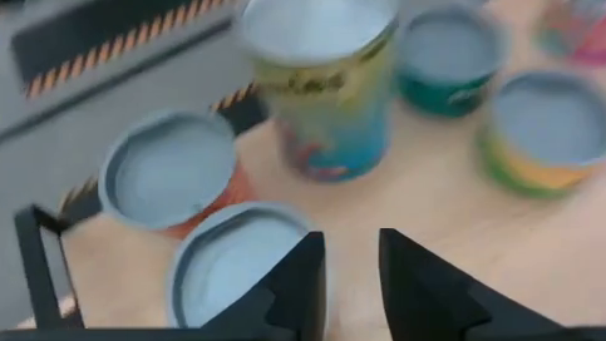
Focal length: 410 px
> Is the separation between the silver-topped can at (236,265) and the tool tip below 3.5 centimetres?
Nope
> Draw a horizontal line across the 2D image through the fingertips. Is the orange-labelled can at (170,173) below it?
Nope
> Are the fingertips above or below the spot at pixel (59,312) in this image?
Above
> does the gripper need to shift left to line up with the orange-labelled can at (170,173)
Yep
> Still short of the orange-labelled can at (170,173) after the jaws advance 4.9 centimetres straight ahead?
Yep
